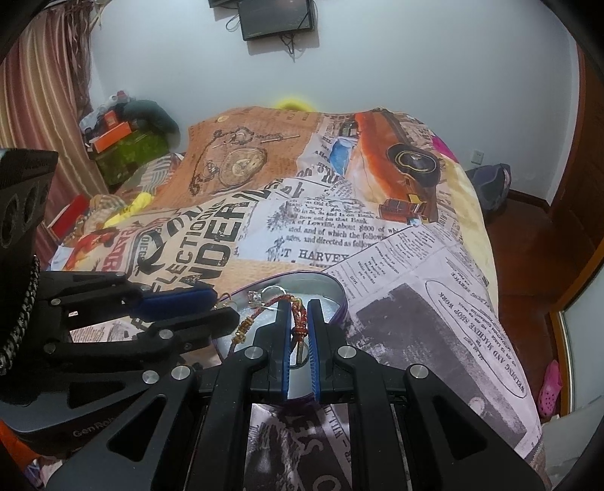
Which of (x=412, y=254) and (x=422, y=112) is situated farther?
(x=422, y=112)

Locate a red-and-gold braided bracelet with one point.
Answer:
(298, 325)

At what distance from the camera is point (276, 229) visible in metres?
0.25

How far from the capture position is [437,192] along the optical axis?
443mm

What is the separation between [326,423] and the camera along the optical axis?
114 mm

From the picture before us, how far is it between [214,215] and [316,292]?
173 mm

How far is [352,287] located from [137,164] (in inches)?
55.99

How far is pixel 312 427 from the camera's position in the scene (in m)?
0.11

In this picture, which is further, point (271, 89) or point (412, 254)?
point (271, 89)

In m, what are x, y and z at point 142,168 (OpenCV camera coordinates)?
(-0.799, -0.430, 0.987)

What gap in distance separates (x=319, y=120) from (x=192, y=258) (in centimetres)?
63.5

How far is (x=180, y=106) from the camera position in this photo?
4.242 feet

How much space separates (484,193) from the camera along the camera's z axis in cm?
90.8

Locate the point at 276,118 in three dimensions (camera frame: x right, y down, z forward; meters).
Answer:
(-0.054, -0.409, 0.641)

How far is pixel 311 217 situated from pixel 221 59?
4.743 ft

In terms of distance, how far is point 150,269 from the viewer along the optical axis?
24.1 centimetres

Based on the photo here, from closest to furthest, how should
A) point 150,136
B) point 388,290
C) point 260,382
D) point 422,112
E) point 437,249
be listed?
point 260,382, point 388,290, point 437,249, point 422,112, point 150,136

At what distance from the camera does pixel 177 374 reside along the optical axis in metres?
0.06
